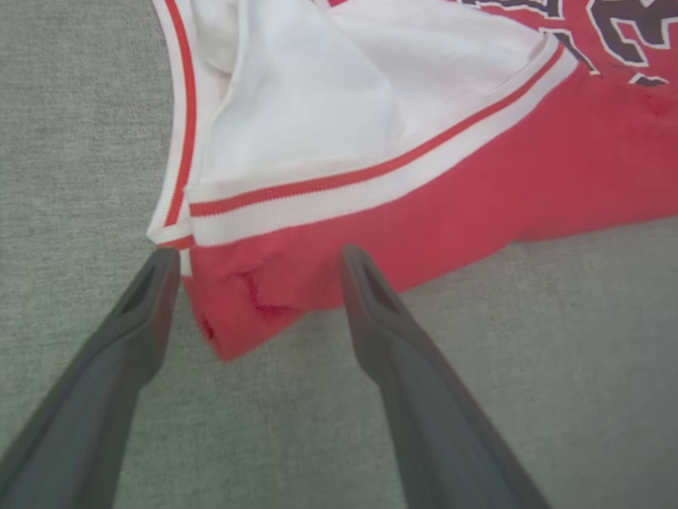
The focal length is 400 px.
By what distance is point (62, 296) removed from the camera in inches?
4.35

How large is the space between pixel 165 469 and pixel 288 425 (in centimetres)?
3.9

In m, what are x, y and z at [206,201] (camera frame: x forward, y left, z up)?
(0.106, 0.036, 0.015)

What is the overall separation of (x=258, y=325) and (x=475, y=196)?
89 millimetres

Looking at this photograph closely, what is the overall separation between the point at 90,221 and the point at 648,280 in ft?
0.732

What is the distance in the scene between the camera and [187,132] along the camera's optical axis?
13.1cm

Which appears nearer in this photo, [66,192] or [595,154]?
[66,192]

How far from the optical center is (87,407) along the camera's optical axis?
59 mm

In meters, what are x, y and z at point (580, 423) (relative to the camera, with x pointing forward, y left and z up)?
(0.167, -0.089, -0.063)

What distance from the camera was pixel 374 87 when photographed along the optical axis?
0.136 metres

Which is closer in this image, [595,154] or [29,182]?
[29,182]

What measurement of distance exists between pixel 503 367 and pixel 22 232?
0.169 metres

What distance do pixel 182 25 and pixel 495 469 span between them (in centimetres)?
16.2

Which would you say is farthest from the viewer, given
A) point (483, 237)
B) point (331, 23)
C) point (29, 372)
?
point (483, 237)

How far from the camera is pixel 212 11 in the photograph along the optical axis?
0.131 m

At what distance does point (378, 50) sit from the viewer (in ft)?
0.463

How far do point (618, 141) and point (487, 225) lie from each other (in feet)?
0.270

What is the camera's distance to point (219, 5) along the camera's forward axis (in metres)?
0.129

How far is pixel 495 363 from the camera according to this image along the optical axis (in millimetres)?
158

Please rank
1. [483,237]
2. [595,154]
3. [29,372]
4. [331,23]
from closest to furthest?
[29,372], [331,23], [483,237], [595,154]

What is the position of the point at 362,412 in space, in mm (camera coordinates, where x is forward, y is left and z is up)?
(139, -7, -52)

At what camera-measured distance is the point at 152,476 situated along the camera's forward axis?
114 mm

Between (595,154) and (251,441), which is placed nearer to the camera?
(251,441)
